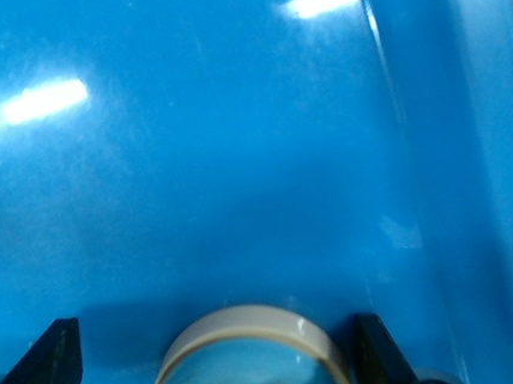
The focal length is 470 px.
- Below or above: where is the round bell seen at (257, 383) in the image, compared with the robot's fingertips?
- below
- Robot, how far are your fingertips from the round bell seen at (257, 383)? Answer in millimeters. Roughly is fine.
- 44 mm
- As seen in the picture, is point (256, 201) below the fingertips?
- no
